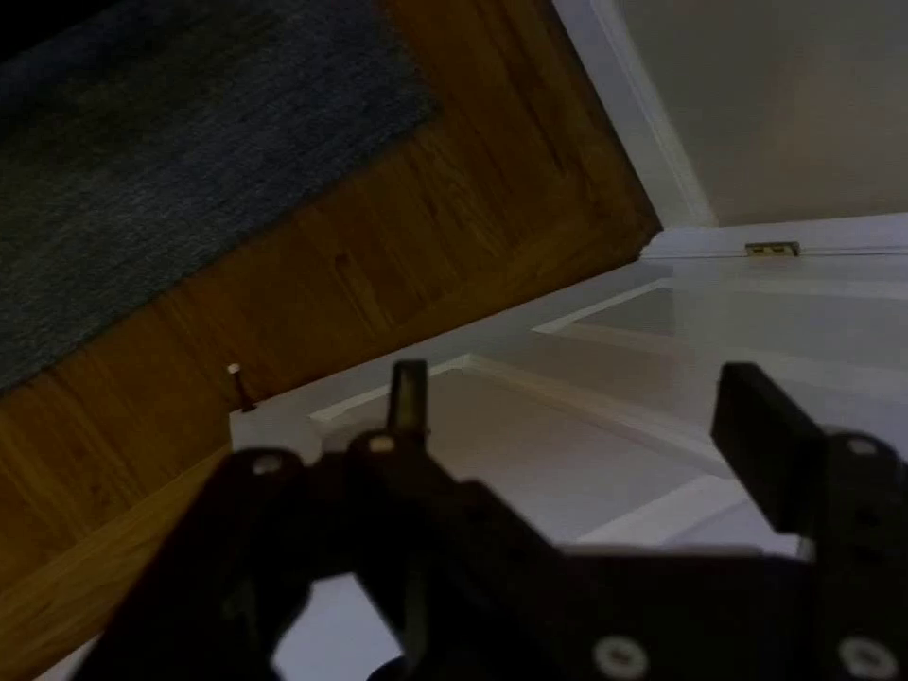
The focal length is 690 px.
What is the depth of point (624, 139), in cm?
135.0
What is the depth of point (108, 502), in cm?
110.0
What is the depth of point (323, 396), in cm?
109.8
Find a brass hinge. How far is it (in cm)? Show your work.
Pixel: (773, 248)
Edge pixels: (744, 249), (800, 249)
Size in pixels = 800 - 744 = 56 px
True size ≈ 8.9 cm
Depth = focal length * true size / size in pixels = 690 * 8.9 / 56 = 109.7 cm
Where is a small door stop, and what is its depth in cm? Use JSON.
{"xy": [238, 387], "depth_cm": 114.6}
